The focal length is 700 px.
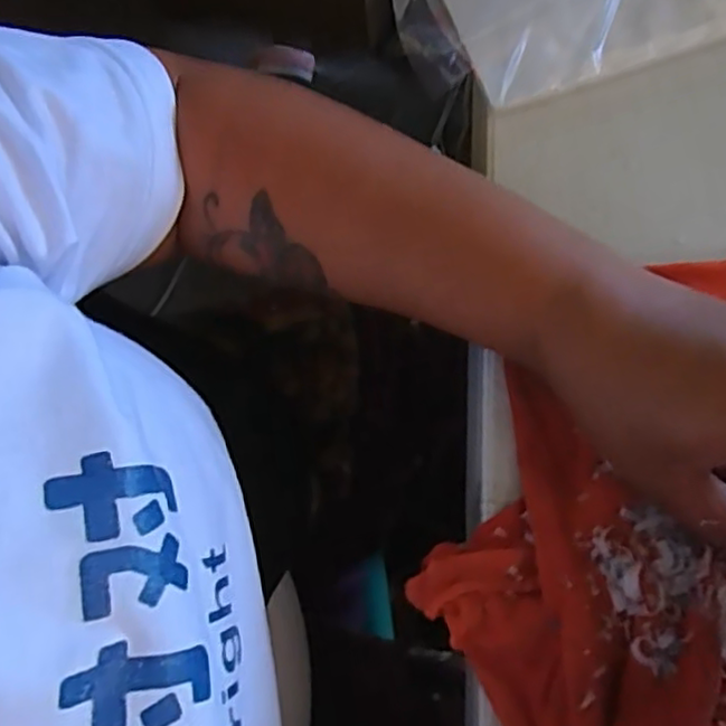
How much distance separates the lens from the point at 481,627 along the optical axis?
266 millimetres

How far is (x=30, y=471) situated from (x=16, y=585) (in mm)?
28

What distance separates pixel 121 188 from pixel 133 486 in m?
0.118

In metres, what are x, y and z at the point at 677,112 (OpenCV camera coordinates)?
(0.149, -0.120, 0.314)

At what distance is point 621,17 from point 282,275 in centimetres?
20.2

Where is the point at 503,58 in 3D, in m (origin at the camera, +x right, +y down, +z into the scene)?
(0.067, -0.145, 0.312)

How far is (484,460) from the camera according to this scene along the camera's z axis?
29.5 cm

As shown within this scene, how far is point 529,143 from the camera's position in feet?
1.044

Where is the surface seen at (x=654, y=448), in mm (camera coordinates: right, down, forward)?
(98, 26, 238)

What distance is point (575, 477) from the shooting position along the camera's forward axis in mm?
283

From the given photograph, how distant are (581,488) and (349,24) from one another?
1.058 meters

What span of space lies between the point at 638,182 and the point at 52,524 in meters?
0.269

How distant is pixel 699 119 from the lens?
1.027 feet

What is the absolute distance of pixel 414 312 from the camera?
11.19 inches

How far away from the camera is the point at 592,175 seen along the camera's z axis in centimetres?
31.4

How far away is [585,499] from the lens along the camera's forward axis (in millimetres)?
280

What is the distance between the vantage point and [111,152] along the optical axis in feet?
0.825

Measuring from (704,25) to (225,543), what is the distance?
0.314 meters
